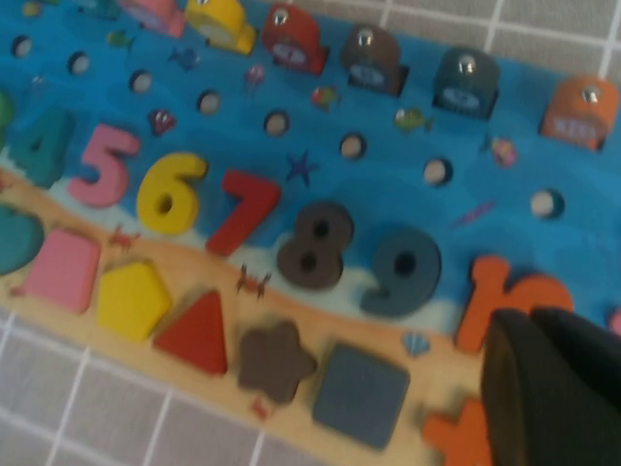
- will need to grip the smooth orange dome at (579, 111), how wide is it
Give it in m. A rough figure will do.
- I'd estimate 0.02 m.
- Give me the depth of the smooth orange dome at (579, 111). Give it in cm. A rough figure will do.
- 21 cm or so.
